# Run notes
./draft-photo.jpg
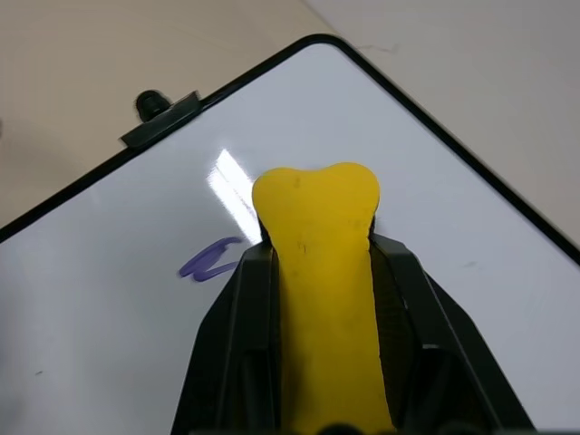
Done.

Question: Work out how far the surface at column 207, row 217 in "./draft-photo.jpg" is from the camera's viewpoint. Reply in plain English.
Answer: Maybe 12.2 cm.

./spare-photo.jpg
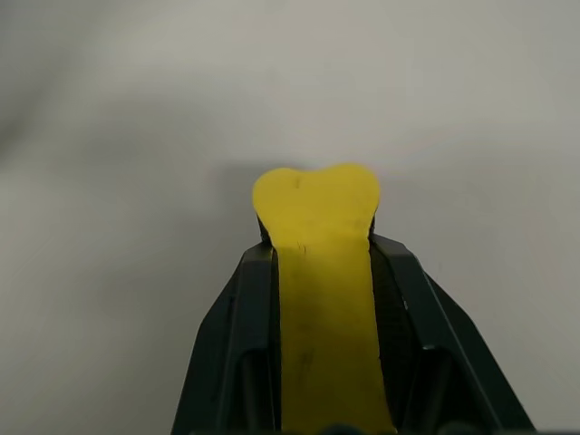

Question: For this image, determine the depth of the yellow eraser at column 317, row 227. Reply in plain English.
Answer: 9.0 cm from the camera.

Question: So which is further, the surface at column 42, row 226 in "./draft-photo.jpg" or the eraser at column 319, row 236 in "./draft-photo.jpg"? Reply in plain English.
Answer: I'd go with the surface at column 42, row 226 in "./draft-photo.jpg".

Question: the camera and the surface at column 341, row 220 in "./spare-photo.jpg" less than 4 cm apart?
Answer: No.

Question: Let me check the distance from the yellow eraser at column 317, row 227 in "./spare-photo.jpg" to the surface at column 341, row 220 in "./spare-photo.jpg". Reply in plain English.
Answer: Just about 0.6 cm.

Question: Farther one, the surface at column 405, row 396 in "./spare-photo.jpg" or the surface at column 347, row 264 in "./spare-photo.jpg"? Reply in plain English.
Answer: That's the surface at column 347, row 264 in "./spare-photo.jpg".

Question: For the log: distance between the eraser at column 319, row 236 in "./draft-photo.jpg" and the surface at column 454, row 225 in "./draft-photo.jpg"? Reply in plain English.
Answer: roughly 4.9 cm

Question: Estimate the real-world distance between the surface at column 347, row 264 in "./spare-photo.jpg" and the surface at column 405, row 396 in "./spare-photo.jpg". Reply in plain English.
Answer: About 3.1 cm apart.

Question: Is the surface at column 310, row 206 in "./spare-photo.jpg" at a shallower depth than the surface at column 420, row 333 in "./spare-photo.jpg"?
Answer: No.

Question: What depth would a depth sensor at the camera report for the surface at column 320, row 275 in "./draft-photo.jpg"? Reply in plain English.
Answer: About 9.2 cm from the camera.

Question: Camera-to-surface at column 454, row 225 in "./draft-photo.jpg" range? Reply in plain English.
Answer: Close to 11.3 cm.

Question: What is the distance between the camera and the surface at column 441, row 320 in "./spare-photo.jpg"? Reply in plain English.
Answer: Roughly 6.3 cm from the viewpoint.

